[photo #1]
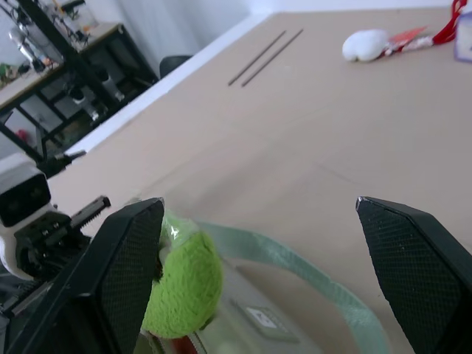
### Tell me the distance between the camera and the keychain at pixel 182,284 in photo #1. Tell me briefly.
104 mm from the camera.

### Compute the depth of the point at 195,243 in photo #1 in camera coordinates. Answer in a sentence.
I'd estimate 106 mm.

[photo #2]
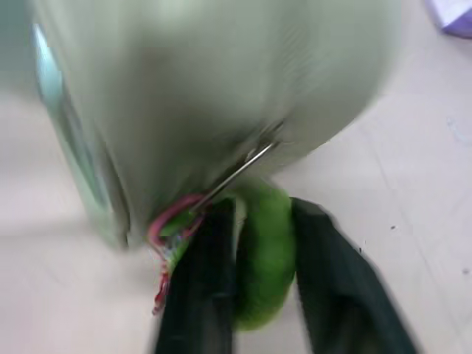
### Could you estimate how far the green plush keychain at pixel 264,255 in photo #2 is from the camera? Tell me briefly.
Looks like 79 mm.

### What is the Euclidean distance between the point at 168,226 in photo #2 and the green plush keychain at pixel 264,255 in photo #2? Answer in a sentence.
I'd say 32 mm.

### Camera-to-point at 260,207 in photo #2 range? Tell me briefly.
Roughly 85 mm from the viewpoint.

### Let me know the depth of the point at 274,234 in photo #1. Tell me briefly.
Around 313 mm.

